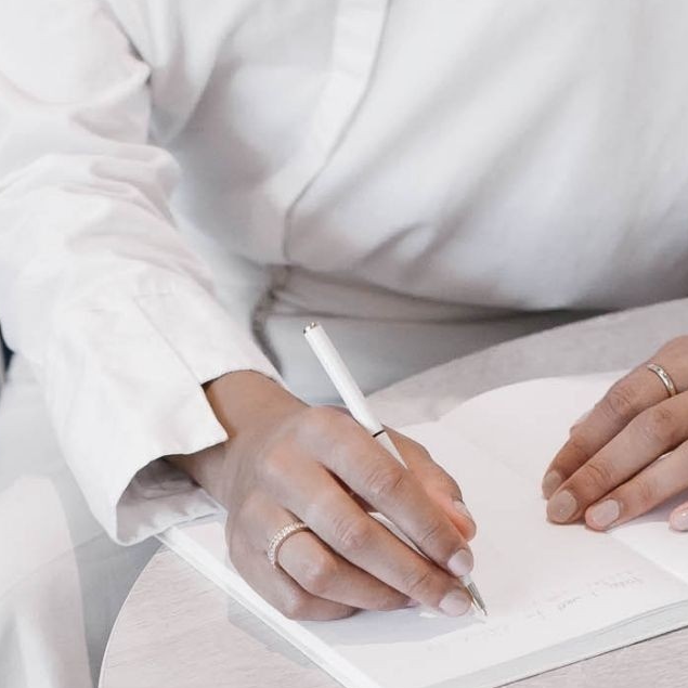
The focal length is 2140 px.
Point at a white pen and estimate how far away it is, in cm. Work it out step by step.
Position in the image: (367, 423)
Edge pixels: (309, 325), (484, 613)
Size in pixels = √((484 − 309)² + (613 − 325)²) = 337 px
Actual size ≈ 13.0 cm
Depth = focal length × actual size ÷ size in pixels = 2140 × 13.0 ÷ 337 = 82.6 cm
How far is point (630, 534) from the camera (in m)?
0.823
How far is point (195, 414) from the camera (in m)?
0.863
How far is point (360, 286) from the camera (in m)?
1.174
